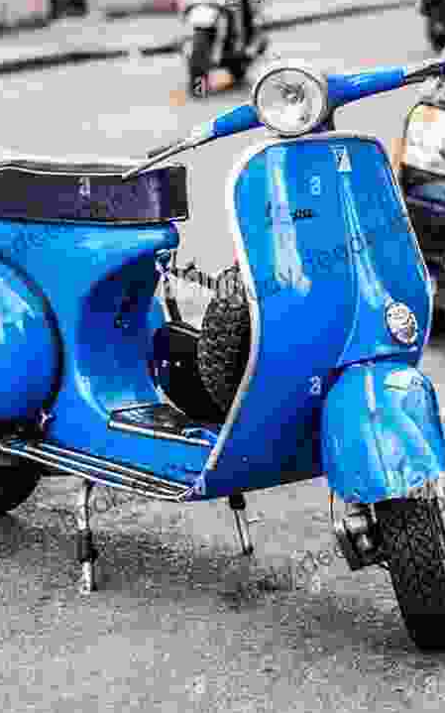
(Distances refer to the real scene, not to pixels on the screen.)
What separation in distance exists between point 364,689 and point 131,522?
4.61 ft

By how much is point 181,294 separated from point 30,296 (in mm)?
2592

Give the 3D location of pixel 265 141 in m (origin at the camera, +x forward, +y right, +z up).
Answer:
(4.87, 0.10, 0.49)

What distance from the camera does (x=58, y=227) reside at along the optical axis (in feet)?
17.8

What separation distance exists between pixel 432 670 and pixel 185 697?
553 millimetres

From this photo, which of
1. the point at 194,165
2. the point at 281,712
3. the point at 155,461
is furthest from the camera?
the point at 194,165

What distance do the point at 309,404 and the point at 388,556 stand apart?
43 cm

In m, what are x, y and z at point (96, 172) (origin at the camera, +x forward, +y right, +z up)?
(5.30, -0.31, 0.46)

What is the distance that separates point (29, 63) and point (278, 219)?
54.2 ft

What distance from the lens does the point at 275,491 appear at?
20.2 feet

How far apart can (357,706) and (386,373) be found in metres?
0.75

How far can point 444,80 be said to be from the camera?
8134 mm

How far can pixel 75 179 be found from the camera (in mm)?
5342

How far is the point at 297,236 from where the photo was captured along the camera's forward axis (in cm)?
481

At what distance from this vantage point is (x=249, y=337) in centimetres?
494

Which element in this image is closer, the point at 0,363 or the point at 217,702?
the point at 217,702

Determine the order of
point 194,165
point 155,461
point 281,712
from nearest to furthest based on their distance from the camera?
1. point 281,712
2. point 155,461
3. point 194,165

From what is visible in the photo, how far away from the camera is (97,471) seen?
5.29m

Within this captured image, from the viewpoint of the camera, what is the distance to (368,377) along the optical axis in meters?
4.72

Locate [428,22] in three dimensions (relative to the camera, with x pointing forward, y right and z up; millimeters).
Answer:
(21081, 2038, 3301)

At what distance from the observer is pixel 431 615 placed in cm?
465

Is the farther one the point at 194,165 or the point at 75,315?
the point at 194,165
